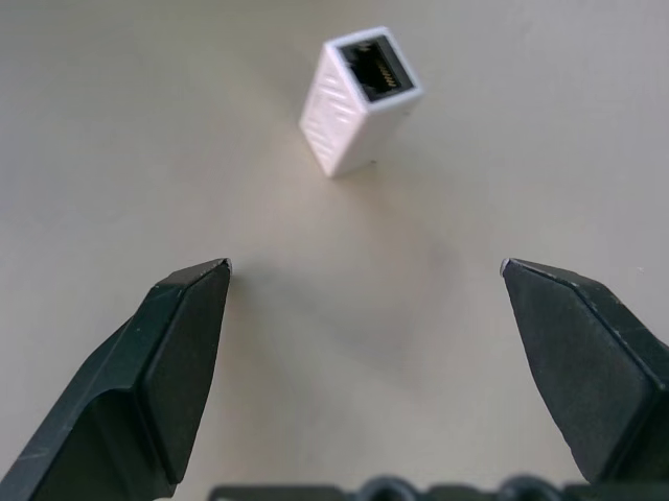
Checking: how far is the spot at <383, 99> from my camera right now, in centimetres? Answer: Approx. 9.1cm
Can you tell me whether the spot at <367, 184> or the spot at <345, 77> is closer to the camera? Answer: The spot at <345, 77>
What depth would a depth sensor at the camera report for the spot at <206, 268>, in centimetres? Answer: Approx. 8.7cm
